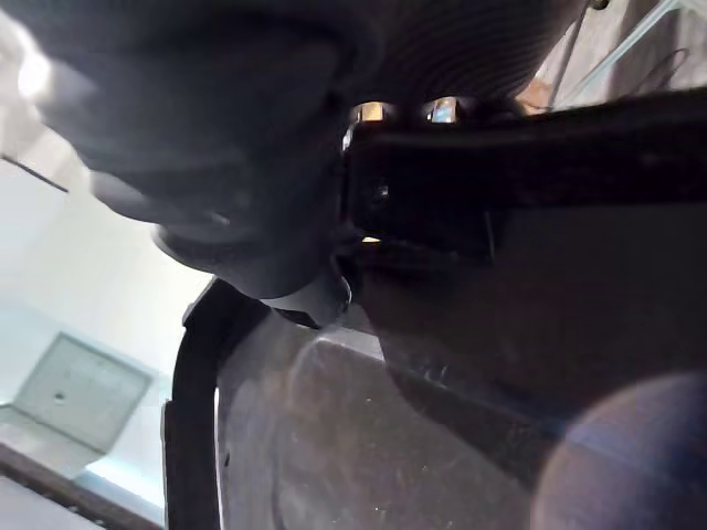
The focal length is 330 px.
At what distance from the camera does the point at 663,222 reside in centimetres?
6.6

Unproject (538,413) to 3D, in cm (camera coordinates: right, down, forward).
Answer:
(4.3, 3.1, 7.6)

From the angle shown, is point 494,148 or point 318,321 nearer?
point 494,148

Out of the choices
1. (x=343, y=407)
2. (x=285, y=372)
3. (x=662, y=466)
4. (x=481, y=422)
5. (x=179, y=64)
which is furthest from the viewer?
(x=285, y=372)

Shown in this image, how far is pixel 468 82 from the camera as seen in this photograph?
6.6 centimetres

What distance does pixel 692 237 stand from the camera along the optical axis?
6.4cm

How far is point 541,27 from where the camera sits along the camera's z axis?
0.061 metres

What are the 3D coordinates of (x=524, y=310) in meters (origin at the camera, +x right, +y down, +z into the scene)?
(0.042, 0.008, 0.080)

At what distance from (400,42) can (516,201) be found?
4.4cm

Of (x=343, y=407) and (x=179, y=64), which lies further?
(x=343, y=407)

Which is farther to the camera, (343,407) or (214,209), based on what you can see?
(343,407)

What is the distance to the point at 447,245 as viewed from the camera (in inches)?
3.28

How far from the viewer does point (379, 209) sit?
0.079m

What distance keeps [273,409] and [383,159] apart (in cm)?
10.4

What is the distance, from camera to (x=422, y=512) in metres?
0.088

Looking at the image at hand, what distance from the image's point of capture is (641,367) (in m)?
0.065

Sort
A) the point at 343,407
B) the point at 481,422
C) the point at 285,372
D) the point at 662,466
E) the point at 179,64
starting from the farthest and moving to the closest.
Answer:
the point at 285,372 > the point at 343,407 > the point at 481,422 > the point at 662,466 > the point at 179,64

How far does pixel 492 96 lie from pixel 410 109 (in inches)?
0.72

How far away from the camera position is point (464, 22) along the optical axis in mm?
64

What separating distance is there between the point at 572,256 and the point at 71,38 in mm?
89

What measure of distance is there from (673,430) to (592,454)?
0.015 meters

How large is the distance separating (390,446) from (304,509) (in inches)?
1.69

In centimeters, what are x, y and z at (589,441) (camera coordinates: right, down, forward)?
(5.0, 3.4, 6.9)
